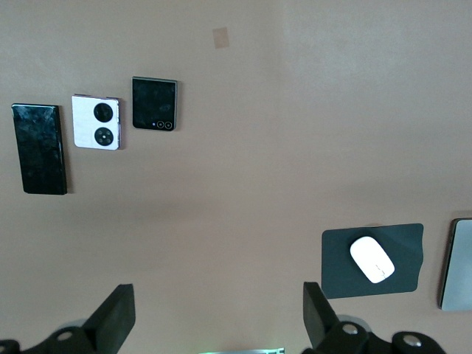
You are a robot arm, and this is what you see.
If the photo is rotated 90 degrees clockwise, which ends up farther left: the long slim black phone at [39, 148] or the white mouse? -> the white mouse
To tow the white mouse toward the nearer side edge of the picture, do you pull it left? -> no
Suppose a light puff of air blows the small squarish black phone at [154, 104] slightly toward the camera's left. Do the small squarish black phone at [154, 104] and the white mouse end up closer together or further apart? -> further apart
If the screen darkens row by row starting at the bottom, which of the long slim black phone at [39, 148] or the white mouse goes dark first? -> the white mouse
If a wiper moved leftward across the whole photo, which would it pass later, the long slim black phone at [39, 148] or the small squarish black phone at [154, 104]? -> the long slim black phone
